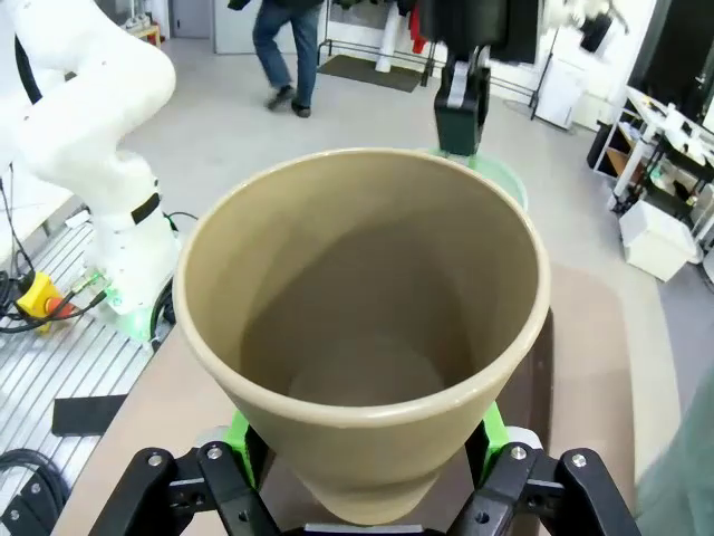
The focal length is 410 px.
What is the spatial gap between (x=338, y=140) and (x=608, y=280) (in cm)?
181.6

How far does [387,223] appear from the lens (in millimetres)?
128

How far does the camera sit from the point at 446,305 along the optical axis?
0.14m

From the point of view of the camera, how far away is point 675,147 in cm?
173.7

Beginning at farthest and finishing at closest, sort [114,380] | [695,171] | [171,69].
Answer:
1. [695,171]
2. [114,380]
3. [171,69]

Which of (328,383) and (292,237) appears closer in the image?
(292,237)

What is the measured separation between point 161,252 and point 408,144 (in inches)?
86.69

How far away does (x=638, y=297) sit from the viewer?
1.85 metres

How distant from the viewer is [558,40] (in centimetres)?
277.3

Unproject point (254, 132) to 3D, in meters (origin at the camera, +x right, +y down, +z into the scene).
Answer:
(-0.697, -0.945, 2.444)

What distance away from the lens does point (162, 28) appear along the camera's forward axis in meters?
3.72

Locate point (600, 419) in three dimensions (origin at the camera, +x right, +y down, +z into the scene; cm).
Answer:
(30.0, 17.7, 42.7)

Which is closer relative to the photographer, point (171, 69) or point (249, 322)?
point (249, 322)

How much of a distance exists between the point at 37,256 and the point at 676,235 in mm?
2751

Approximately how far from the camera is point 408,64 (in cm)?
343.4

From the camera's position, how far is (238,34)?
3.39 meters

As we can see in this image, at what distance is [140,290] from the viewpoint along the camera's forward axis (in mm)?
583

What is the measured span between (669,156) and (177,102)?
11.299ft

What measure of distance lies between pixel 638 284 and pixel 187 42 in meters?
4.86

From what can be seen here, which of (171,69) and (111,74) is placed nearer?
(111,74)

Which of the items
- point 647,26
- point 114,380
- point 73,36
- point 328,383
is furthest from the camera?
point 647,26

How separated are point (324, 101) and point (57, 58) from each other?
275.8cm

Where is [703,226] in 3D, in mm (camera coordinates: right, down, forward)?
(2400, -369, 2103)
